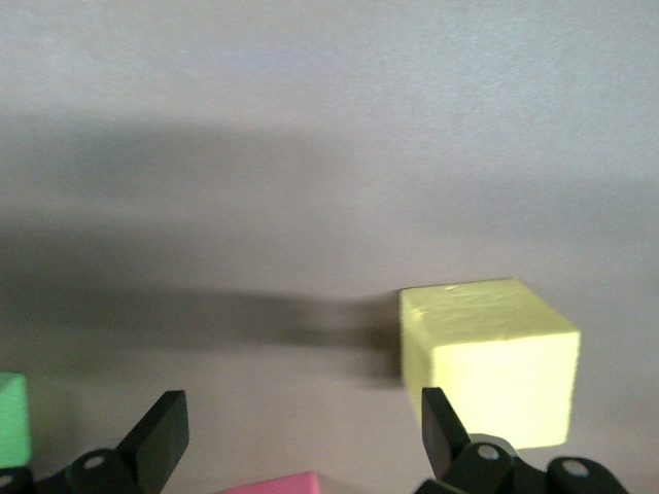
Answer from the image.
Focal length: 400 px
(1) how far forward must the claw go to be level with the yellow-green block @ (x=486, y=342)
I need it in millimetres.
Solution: 9
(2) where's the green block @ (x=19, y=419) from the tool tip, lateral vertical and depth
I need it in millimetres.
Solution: left: 169, then down: 46, then forward: 61
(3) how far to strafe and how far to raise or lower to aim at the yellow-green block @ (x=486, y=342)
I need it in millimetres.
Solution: right: 78, then up: 18
